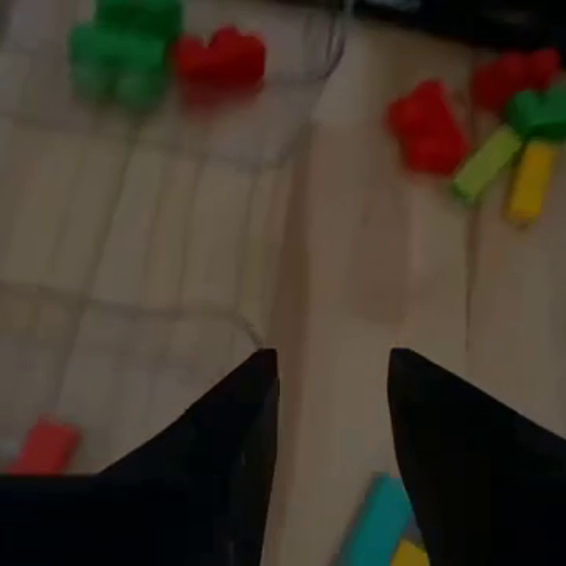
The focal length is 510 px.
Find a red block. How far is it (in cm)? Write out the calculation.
Position in the image: (54, 437)
Edge pixels: (25, 441), (67, 463)
Size in the image = sqrt((67 - 25)^2 + (463 - 441)^2) = 47 px
Physical size ≈ 2.6 cm
Distance = focal length * physical size / size in the image = 510 * 2.6 / 47 = 28.2 cm
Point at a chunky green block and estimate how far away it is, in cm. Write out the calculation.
Position in the image: (549, 117)
Edge pixels: (550, 87), (550, 140)
Size in the image = 140 - 87 = 53 px
Physical size ≈ 4.3 cm
Distance = focal length * physical size / size in the image = 510 * 4.3 / 53 = 41.4 cm
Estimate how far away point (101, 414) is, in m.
0.303
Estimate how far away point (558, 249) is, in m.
0.391
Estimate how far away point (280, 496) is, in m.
0.304
